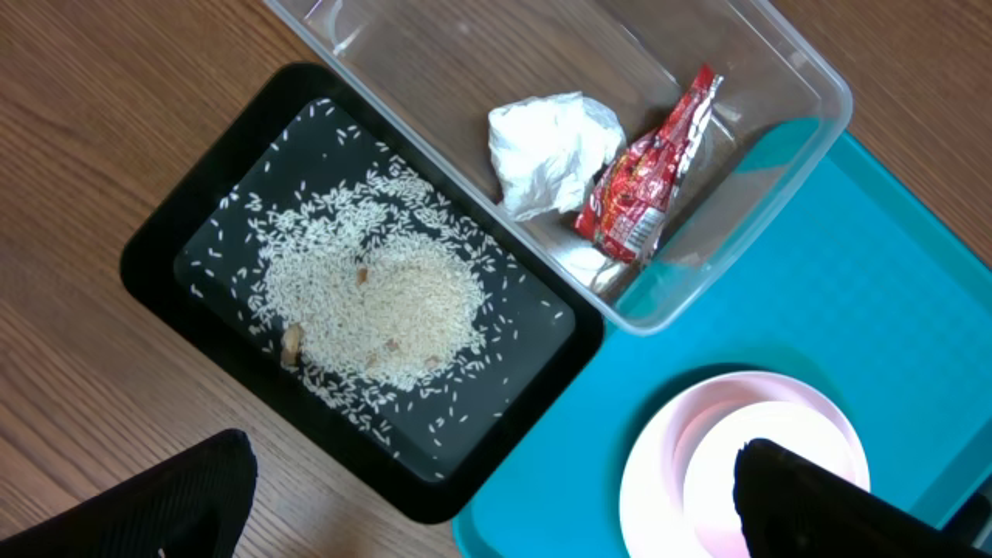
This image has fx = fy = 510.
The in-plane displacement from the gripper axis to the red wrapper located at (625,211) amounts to 8 centimetres to the right and 3 centimetres down.
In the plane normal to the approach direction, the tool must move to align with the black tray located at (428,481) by 5 centimetres to the left and 22 centimetres down.
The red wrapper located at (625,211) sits 32 centimetres from the camera.
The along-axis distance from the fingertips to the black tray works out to 19 centimetres.
